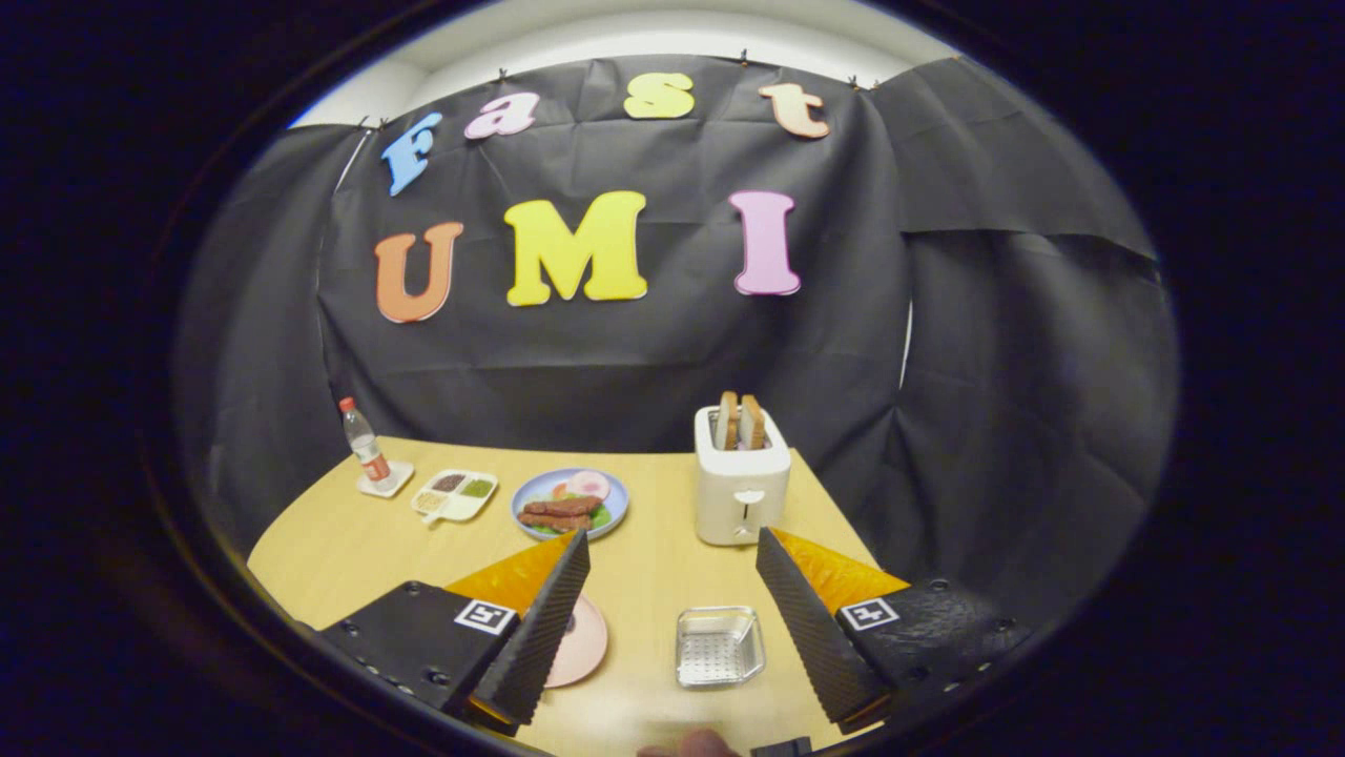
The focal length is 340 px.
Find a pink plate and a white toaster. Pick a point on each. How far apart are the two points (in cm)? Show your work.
Pink plate: pixel (585, 618), depth ≈ 27.8 cm
White toaster: pixel (744, 474), depth ≈ 38.8 cm
Gap in the image plane ≈ 25.5 cm
Depth gap = 38.8 - 27.8 = 11.0 cm
Straight-line distance = sqrt(gap in the image plane^2 + depth gap^2) = sqrt(25.5^2 + 11.0^2) = 27.8 cm
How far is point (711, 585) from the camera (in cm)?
36.0
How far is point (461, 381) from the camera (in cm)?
74.9
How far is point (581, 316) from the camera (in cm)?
75.4
